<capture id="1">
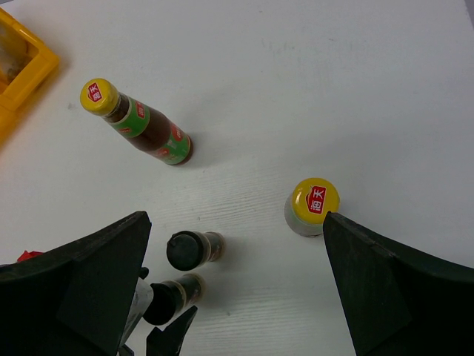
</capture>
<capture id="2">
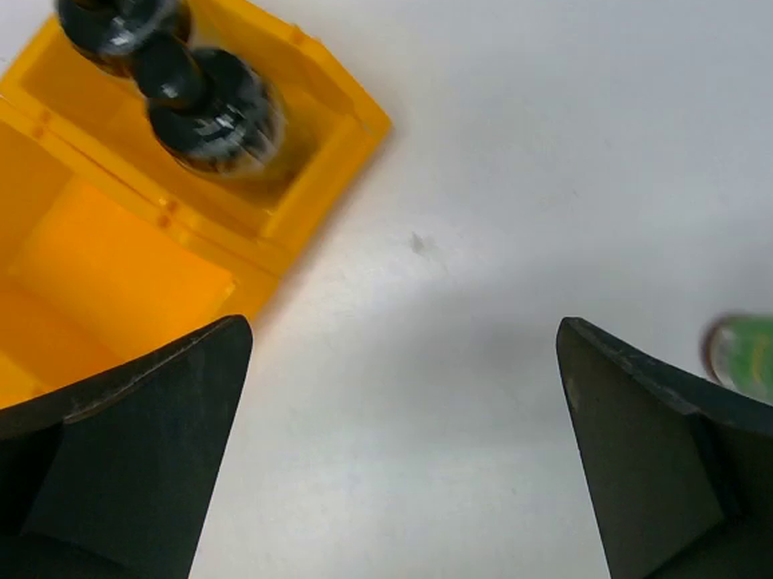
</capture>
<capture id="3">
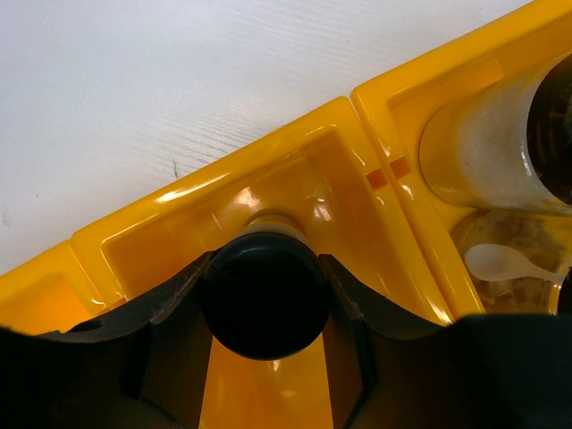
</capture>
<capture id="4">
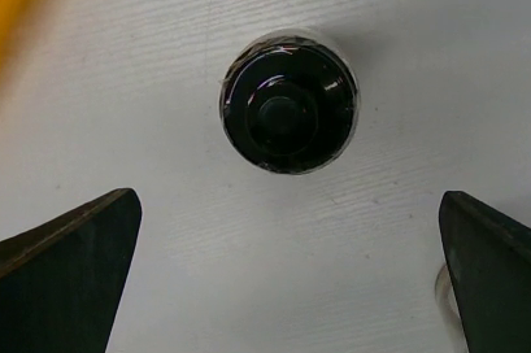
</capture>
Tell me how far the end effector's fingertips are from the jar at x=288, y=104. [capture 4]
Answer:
55 mm
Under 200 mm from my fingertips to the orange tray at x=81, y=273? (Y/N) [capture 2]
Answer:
N
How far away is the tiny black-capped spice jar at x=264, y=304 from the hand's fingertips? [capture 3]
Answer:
44 mm
